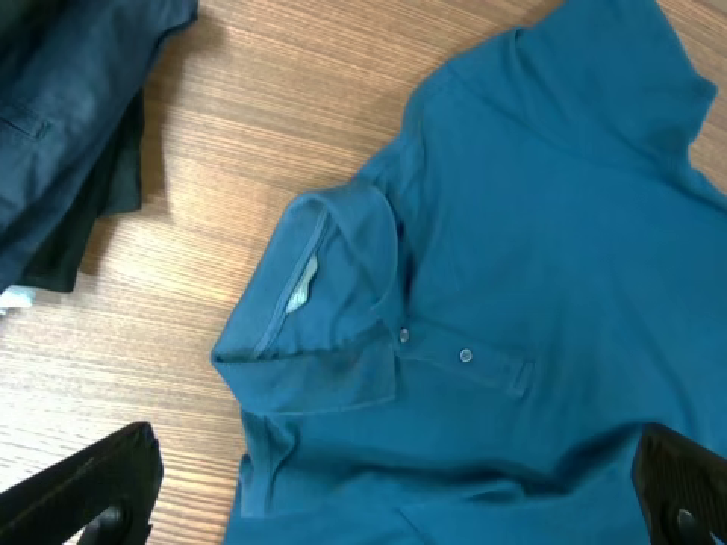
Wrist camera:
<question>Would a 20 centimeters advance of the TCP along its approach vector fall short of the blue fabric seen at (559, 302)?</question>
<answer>yes</answer>
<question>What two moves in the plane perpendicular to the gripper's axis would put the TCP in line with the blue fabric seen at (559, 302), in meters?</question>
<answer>right 0.143 meters; down 0.147 meters</answer>
